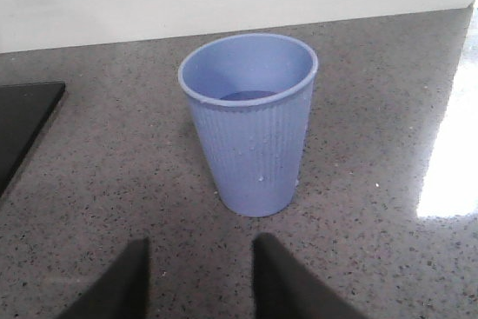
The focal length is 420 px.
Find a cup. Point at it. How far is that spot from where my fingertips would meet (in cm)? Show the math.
Where the fingertips would meet: at (205, 267), depth ≈ 11.7 cm
Cup: at (247, 84), depth ≈ 30.3 cm
Ahead = object depth - fingertip depth = 30.3 - 11.7 = 18.6 cm
Right of the fingertips ≈ 3.1 cm
Down from the fingertips ≈ -8.0 cm
Straight-line distance = √(ahead² + right² + down²) = √(18.6² + 3.1² + (-8.0)²) = 20.5 cm
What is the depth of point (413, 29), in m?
0.473
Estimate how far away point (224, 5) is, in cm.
51.4
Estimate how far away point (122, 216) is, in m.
0.322
